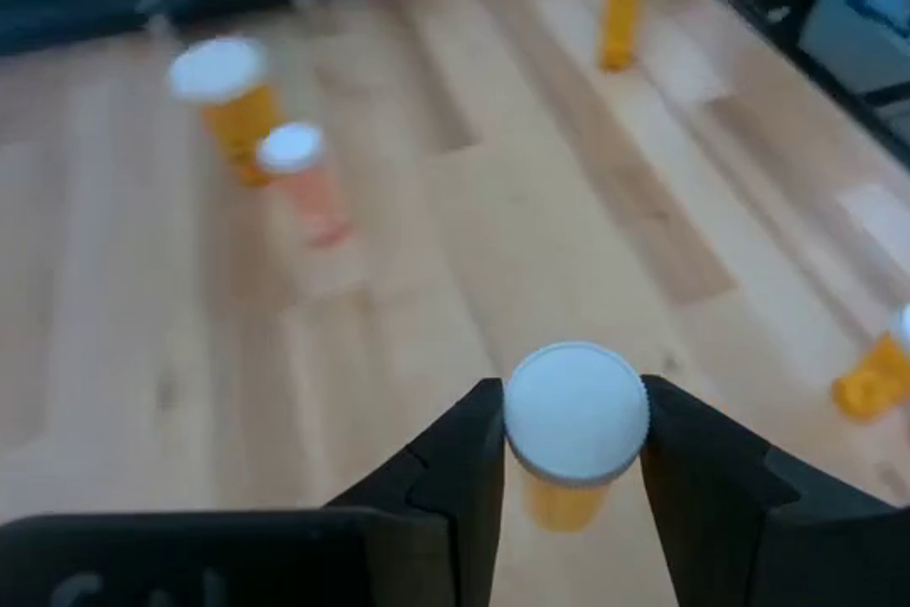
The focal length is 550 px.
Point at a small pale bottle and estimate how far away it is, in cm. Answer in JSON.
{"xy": [294, 152], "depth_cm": 24.9}
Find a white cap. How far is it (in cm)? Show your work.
Position in the image: (577, 413)
Edges: (576, 343), (576, 484)
Apparent size = 484 - 343 = 141 px
Actual size ~ 2.6 cm
Depth = focal length * actual size / apparent size = 550 * 2.6 / 141 = 10.1 cm
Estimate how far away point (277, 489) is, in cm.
22.6
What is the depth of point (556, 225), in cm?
30.3
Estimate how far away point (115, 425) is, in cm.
24.1
